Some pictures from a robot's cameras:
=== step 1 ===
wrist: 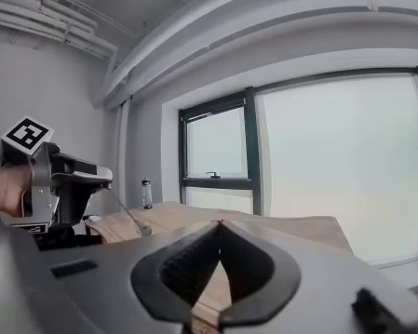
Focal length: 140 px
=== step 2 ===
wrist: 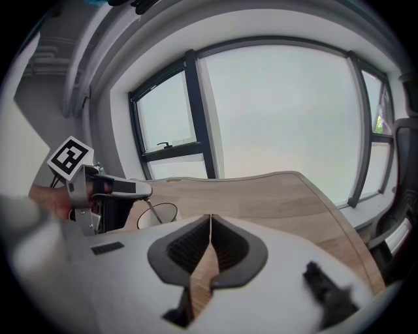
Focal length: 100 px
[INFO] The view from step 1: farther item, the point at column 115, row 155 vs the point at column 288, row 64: The point at column 115, row 155
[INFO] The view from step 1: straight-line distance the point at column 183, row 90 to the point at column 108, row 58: 1.828 m
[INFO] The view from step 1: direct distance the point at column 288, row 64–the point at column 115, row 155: 2.249 m
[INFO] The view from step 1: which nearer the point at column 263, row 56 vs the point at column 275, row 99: The point at column 263, row 56
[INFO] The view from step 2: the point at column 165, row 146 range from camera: 1.022 m
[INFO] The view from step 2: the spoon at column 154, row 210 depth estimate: 0.171 m
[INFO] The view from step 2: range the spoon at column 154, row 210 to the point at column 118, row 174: 1.329 m
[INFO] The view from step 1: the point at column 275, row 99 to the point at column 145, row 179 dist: 1.370 m
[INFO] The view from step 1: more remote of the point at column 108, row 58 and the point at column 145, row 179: The point at column 108, row 58
